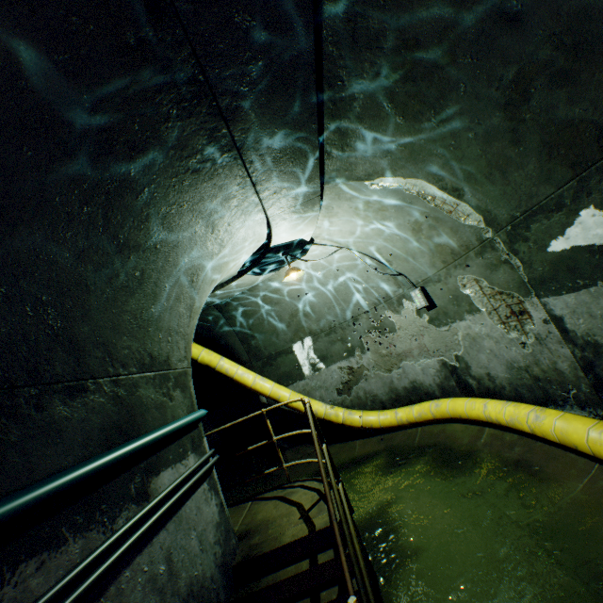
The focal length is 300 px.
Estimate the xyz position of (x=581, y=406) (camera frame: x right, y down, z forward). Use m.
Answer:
(3.54, 1.33, 3.80)

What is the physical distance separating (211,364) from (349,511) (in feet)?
16.4

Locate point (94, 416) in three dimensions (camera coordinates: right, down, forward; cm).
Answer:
(-158, 88, 230)

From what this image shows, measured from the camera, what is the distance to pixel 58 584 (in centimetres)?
158

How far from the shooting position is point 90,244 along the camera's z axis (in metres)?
2.25

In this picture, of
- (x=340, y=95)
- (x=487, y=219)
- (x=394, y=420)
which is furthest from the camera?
(x=394, y=420)

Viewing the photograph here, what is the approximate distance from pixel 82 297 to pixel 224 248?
2170mm

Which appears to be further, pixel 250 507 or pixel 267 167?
pixel 250 507

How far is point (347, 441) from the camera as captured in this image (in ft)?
25.3

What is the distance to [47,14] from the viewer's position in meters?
1.43

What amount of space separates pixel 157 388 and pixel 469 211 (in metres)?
4.31

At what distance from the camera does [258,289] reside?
739cm

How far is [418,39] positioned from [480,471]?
5.46 meters

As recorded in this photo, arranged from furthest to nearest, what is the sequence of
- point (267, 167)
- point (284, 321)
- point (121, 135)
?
1. point (284, 321)
2. point (267, 167)
3. point (121, 135)

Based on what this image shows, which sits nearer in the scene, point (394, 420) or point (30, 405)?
point (30, 405)

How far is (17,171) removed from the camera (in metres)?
1.65

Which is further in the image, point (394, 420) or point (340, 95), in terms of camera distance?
point (394, 420)

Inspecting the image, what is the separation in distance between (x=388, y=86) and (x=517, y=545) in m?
4.88

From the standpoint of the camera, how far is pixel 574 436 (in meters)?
3.45

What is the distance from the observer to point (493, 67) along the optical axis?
2.31 meters

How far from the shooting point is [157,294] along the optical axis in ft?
10.6

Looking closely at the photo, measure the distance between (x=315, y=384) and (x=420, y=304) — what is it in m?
3.78

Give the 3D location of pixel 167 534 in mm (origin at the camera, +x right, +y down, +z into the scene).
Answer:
(-1157, 2009, 2598)
